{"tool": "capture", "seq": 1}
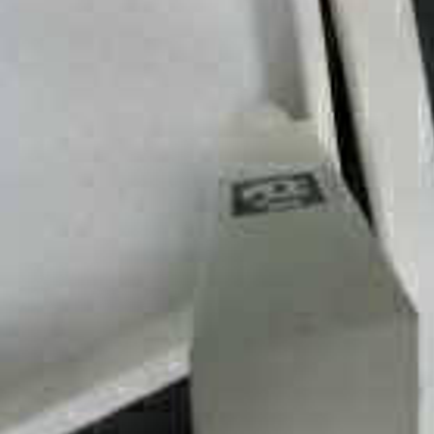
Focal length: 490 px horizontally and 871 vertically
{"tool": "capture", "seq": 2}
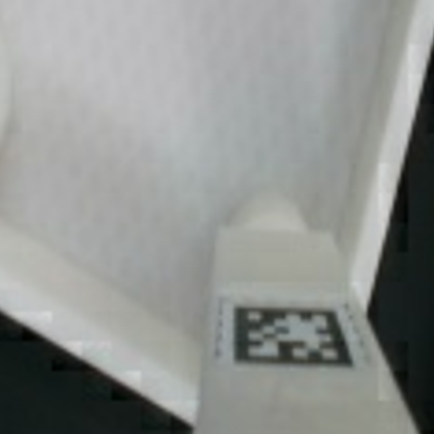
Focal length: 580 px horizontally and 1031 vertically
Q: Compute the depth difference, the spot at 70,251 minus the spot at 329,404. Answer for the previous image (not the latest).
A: Close to 13.4 centimetres.
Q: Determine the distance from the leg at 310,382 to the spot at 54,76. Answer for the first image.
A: Approximately 15.0 centimetres.
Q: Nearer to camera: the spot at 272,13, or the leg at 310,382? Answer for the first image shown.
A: Closer: the leg at 310,382
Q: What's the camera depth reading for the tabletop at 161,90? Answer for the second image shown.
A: It's about 18.9 centimetres away.
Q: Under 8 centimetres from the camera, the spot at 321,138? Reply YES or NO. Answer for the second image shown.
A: NO
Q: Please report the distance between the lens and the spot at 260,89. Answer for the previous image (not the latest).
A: 18.7 centimetres.
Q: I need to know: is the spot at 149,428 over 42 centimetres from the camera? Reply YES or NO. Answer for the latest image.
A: NO
